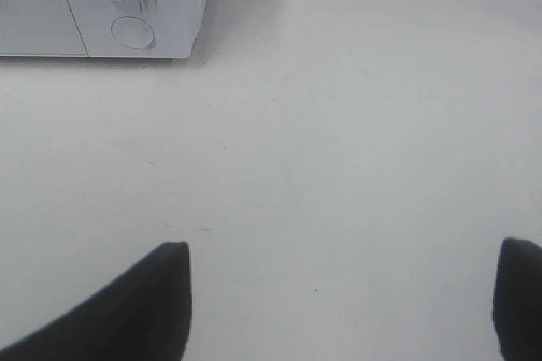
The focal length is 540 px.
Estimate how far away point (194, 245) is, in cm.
39.6
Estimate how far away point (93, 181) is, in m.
0.429
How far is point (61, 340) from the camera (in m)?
0.078
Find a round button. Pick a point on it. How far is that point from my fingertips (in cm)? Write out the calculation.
Where the fingertips would meet: at (345, 278), depth ≈ 12.0 cm
Round button: at (132, 31), depth ≈ 48.0 cm
Forward = object depth - fingertip depth = 48.0 - 12.0 = 36.0 cm
Right of the fingertips ≈ -18.8 cm
Down from the fingertips ≈ -12.7 cm
Total distance = sqrt(forward^2 + right^2 + down^2) = sqrt(36.0^2 + (-18.8)^2 + (-12.7)^2) = 42.6 cm
